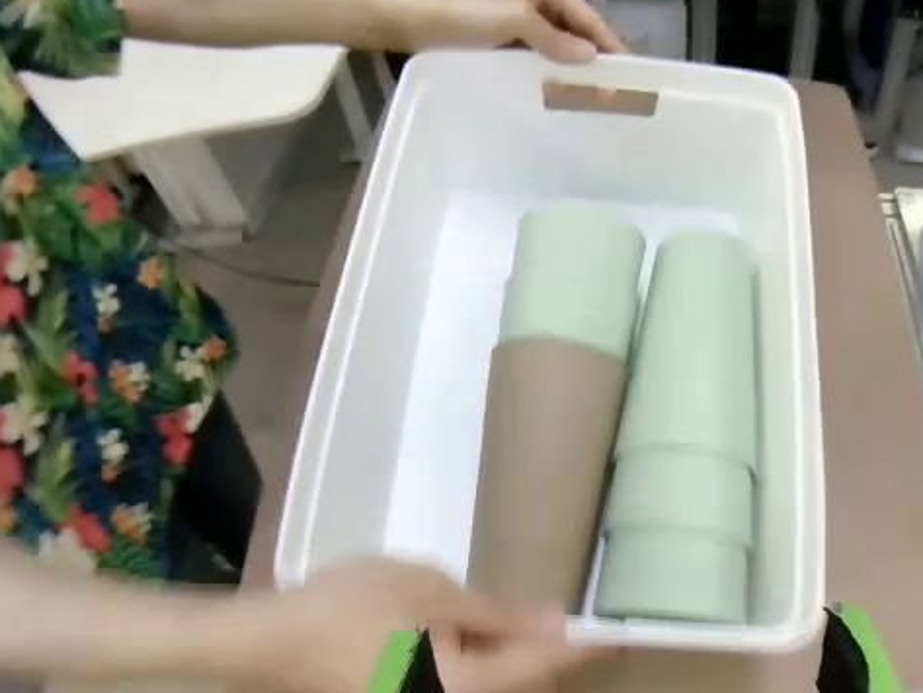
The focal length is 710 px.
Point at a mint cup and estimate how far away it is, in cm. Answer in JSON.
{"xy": [691, 403], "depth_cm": 38.0}
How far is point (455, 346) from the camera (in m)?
0.484
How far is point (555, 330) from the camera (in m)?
0.405
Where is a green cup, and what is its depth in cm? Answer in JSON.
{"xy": [660, 489], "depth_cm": 36.5}
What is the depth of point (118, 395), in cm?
57.9
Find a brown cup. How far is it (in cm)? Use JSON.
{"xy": [557, 391], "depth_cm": 39.5}
